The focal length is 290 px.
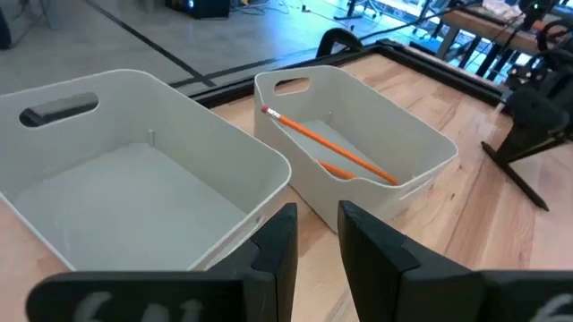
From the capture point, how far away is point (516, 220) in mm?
350

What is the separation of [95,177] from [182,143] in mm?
83

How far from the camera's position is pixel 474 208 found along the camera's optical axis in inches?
13.79

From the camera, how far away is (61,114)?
9.70 inches

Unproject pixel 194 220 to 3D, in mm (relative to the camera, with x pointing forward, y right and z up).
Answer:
(254, -83, -50)

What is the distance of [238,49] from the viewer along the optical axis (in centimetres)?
262.9

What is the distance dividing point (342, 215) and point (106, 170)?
0.260 m

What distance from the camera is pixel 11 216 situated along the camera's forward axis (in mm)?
222

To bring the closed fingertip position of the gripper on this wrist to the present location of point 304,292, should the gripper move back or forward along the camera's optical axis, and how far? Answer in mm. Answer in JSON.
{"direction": "forward", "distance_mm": 118}

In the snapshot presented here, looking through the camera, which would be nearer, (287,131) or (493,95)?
(287,131)

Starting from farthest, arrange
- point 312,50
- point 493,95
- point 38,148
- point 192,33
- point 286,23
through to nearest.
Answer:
point 286,23 > point 312,50 > point 192,33 > point 493,95 > point 38,148

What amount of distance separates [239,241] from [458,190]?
1.016 ft

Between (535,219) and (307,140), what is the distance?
0.303 metres

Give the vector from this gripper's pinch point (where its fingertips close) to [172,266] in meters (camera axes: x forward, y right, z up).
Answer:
(0.111, -0.100, -0.059)

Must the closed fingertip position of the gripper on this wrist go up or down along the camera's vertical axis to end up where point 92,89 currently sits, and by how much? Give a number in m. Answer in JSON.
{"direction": "up", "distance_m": 0.083}

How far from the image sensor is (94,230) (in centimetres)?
22.8

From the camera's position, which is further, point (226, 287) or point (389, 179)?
point (389, 179)

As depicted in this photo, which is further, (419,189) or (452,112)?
(452,112)

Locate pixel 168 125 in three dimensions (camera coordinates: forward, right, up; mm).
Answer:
(279, -116, 37)

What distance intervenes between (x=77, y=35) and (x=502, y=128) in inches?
108.27

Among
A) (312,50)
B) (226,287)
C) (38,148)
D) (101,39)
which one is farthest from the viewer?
(312,50)

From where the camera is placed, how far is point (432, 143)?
0.307 m

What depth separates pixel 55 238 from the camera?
21.7 centimetres

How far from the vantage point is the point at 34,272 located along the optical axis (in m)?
0.197

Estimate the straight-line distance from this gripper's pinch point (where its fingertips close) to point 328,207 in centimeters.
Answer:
16.4

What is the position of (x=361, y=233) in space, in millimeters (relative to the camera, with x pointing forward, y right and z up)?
(79, 20, -19)

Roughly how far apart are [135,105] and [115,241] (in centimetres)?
13.0
